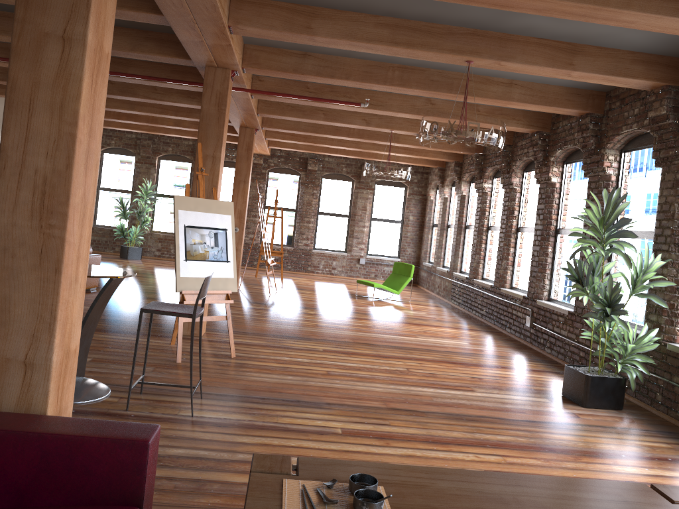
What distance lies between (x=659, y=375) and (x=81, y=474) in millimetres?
5288

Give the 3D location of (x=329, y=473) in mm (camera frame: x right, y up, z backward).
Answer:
(-35, -894, -2132)

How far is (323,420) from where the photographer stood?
14.3ft

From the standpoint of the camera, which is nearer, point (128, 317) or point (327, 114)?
point (128, 317)

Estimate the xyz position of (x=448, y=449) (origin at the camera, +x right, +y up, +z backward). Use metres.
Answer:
(0.75, -1.53, -4.04)

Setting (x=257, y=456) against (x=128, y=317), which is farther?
(x=128, y=317)

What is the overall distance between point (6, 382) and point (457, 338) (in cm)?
697

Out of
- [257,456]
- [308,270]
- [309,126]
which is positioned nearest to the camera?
[257,456]

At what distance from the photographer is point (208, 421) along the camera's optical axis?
13.3ft

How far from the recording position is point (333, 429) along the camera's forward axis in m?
4.18

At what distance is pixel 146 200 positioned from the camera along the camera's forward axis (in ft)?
49.1

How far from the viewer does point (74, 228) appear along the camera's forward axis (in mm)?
2395

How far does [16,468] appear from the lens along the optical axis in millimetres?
2097

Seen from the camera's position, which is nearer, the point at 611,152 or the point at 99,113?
the point at 99,113

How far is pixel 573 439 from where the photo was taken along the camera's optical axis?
4548 millimetres

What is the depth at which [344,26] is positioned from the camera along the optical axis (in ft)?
17.5

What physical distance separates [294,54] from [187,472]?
16.0 feet

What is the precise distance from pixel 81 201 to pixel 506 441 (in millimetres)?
3428

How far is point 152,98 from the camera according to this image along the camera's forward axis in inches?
374

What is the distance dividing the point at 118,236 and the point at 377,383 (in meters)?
11.2

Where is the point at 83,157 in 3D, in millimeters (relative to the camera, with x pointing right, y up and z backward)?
(-1048, 286, -2403)

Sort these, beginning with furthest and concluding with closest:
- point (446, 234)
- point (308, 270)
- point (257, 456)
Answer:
point (308, 270)
point (446, 234)
point (257, 456)

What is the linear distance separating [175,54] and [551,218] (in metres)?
5.53
